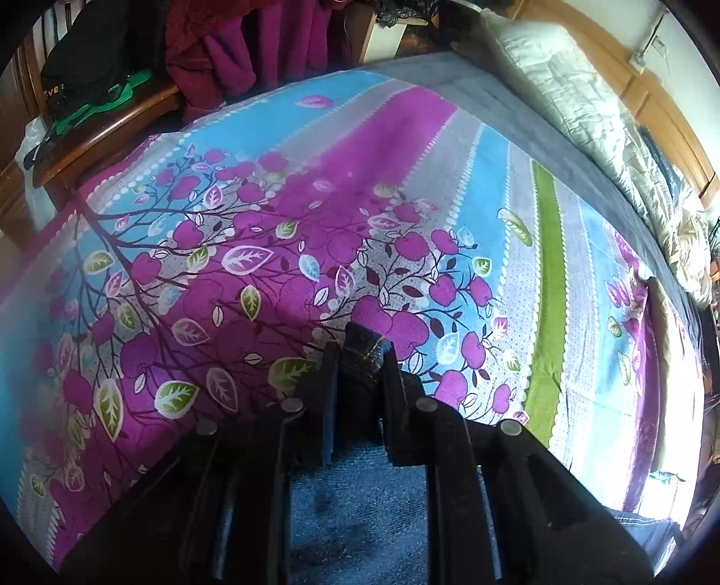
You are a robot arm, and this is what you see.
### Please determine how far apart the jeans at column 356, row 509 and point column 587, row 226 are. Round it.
47 cm

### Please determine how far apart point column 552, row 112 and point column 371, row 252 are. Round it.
79 cm

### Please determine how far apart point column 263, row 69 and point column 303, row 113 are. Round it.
36 cm

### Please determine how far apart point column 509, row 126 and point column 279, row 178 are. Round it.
50 cm

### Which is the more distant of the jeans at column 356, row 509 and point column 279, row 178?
Point column 279, row 178

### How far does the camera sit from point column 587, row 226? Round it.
31 cm

